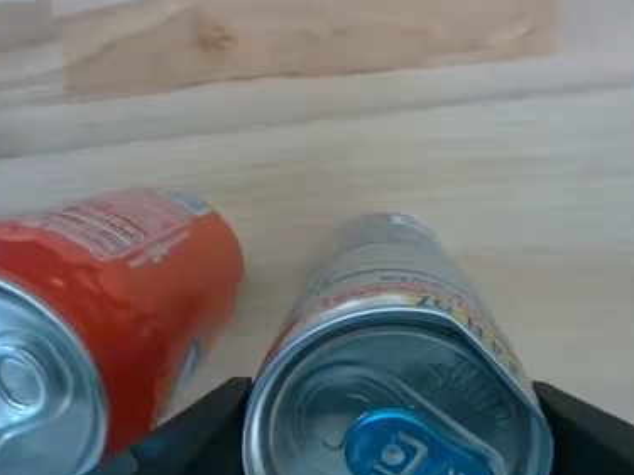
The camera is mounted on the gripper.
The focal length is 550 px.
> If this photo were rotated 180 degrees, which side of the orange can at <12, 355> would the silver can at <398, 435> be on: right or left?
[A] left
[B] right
[A]
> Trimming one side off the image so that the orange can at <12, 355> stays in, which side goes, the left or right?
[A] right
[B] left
[A]
